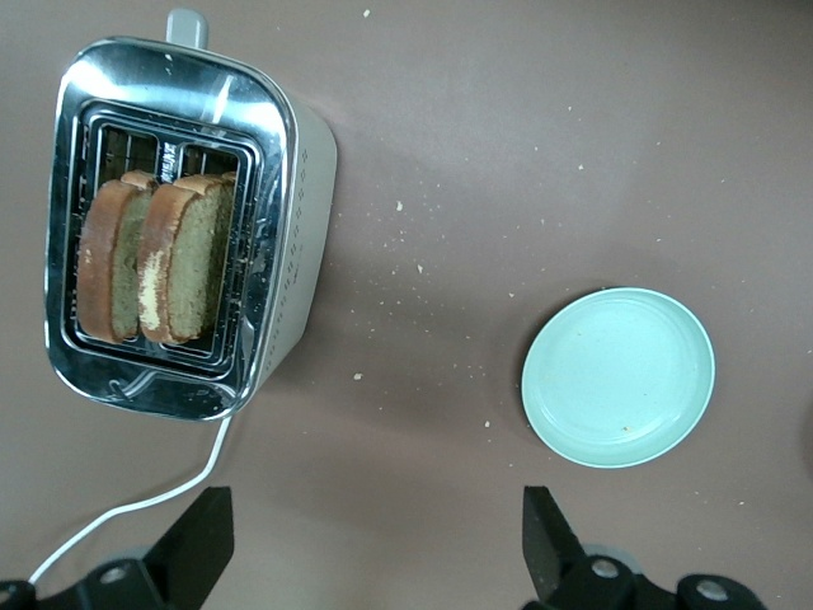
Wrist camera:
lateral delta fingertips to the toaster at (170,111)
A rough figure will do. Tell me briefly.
Should be 14 cm left.
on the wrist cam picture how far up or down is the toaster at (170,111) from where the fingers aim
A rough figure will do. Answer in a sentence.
Shift 17 cm up to line up.
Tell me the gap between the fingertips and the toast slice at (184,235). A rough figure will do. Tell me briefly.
My estimate: 20 cm.
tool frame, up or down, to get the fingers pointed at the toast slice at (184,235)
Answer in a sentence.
Move up.
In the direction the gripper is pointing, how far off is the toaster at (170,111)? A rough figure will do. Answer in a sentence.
I'd say 15 cm.
